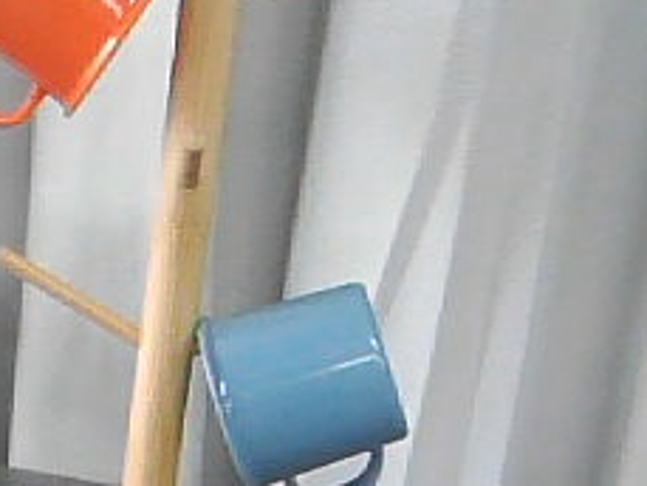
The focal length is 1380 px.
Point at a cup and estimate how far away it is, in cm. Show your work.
Position in the image: (303, 388)
Endpoints: (220, 428), (394, 378)
Span in the image = sqrt((394 - 220)**2 + (428 - 378)**2) = 181 px
Real span ~ 6.9 cm
Depth = focal length * real span / span in the image = 1380 * 6.9 / 181 = 52.6 cm
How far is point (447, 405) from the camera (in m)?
0.697
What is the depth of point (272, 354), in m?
0.519
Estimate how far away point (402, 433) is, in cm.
54.2
